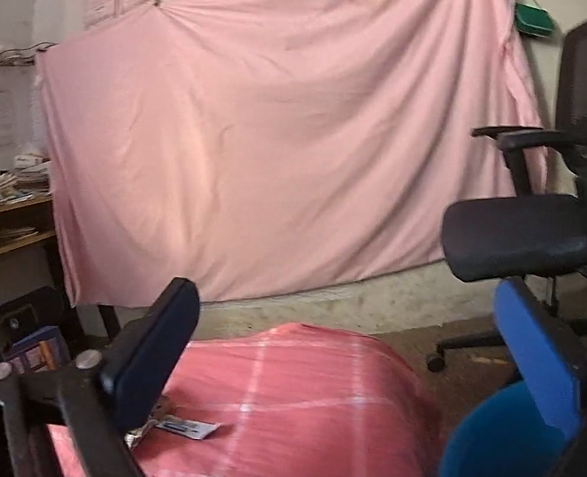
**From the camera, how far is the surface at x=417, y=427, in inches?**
12.0 in

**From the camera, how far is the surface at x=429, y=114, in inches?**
40.9 in

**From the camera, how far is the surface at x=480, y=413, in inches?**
11.2 in

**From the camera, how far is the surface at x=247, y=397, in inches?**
13.1 in

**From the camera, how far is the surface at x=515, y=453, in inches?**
11.0 in

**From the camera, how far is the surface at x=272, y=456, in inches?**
9.8 in

